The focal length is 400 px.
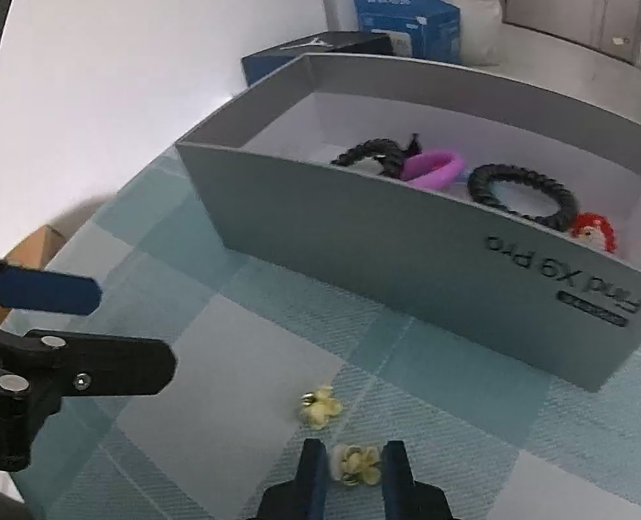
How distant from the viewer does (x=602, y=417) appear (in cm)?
10.7

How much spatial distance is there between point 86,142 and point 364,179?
0.933 metres

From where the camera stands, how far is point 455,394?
0.415 feet

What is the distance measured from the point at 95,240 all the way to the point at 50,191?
29.28 inches

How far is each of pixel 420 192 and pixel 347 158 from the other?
0.112 metres

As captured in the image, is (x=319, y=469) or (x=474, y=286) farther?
(x=474, y=286)

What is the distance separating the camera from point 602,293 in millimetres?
87

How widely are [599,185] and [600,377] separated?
0.095 meters

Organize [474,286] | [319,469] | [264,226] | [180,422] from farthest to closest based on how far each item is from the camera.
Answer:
[264,226], [180,422], [474,286], [319,469]

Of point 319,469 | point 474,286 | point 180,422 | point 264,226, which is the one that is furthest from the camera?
point 264,226

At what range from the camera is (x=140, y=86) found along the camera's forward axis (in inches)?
33.42

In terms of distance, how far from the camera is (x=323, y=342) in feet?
0.495

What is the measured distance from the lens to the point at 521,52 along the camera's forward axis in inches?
59.73

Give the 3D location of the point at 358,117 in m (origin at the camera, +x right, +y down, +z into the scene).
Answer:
(0.019, -0.081, 0.214)

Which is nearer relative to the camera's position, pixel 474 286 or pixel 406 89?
pixel 474 286

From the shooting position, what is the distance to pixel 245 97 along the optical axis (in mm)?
177

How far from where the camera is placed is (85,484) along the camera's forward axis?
0.126 meters

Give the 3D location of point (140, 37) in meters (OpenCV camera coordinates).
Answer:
(-0.433, -0.562, 0.789)

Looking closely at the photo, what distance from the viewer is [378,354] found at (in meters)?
0.143

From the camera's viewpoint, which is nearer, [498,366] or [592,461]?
[592,461]

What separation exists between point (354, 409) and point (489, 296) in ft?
0.196

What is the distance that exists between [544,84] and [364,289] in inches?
61.08

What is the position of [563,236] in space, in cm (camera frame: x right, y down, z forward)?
(5.9, -0.9, 8.6)
